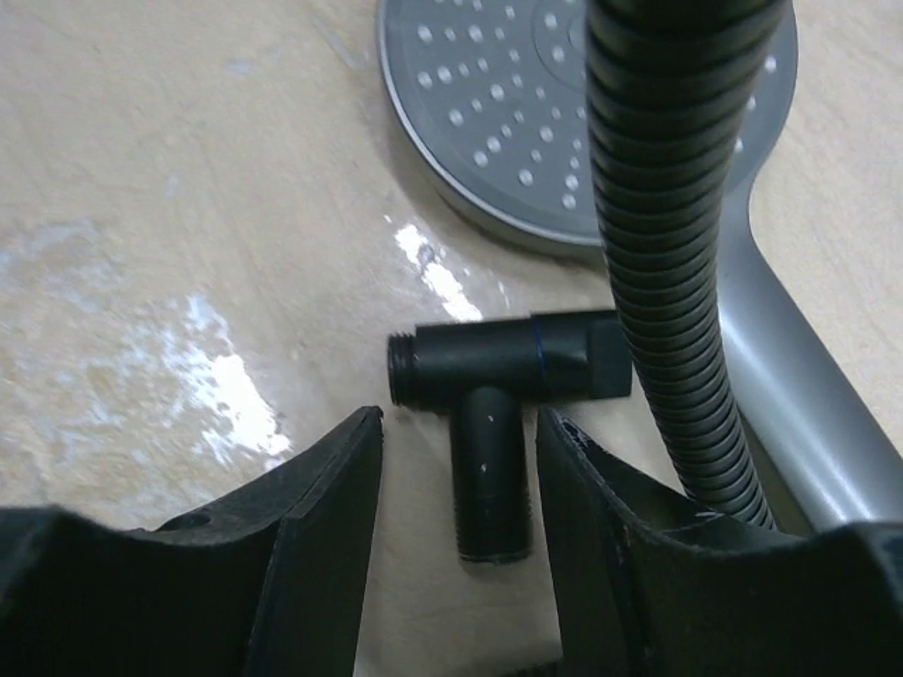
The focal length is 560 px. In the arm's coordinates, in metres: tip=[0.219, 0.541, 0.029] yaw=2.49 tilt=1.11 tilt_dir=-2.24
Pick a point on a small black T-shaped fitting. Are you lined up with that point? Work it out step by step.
Small black T-shaped fitting: pixel (474, 373)
Spot straight below the gripper: (457, 413)
Offset right in the image ~ 0.005 m
Offset up in the image ~ 0.010 m
Image right, in the arm's axes = (cos(yaw), sin(yaw)) = (cos(2.49), sin(2.49)) = (-0.795, 0.606)
Image up, in the arm's axes = (-sin(yaw), cos(yaw)) = (-0.606, -0.795)
Move = offset right * image right + offset up * image up = 0.005 * (-0.795, 0.606) + 0.010 * (-0.606, -0.795) = (-0.010, -0.005) m
Goal = tip + move = (0.219, 0.541) + (-0.010, -0.005) = (0.209, 0.536) m
Distance to move = sqrt((-0.010)**2 + (-0.005)**2) = 0.011 m
Lined up (within 0.02 m)? 0.011 < 0.02, so yes
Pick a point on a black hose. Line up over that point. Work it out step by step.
Black hose: pixel (672, 66)
Spot straight below the gripper: (457, 413)
Offset right in the image ~ 0.015 m
Offset up in the image ~ 0.017 m
Image right, in the arm's axes = (cos(yaw), sin(yaw)) = (cos(2.49), sin(2.49)) = (-0.795, 0.606)
Image up, in the arm's axes = (-sin(yaw), cos(yaw)) = (-0.606, -0.795)
Move = offset right * image right + offset up * image up = 0.015 * (-0.795, 0.606) + 0.017 * (-0.606, -0.795) = (-0.022, -0.004) m
Goal = tip + move = (0.219, 0.541) + (-0.022, -0.004) = (0.197, 0.537) m
Distance to move = sqrt((-0.022)**2 + (-0.004)**2) = 0.022 m
Lined up to begin with (within 0.02 m)? 0.022 >= 0.02, so no
